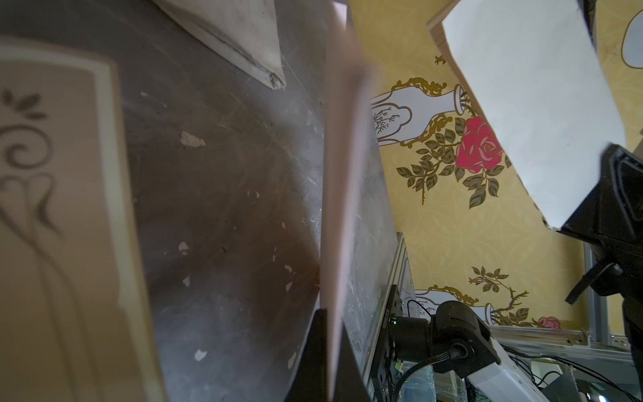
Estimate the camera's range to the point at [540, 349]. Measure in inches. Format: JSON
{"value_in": 22.3}
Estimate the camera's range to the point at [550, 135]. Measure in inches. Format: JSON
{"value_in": 6.8}
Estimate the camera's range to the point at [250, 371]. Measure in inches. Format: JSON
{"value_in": 5.8}
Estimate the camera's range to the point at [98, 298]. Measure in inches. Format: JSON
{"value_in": 3.5}
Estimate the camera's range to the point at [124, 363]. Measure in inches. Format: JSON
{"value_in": 3.7}
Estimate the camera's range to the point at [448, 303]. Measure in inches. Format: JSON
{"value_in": 14.4}
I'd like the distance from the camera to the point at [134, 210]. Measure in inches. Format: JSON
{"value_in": 4.1}
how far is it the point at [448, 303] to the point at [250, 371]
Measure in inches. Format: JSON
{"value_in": 13.4}
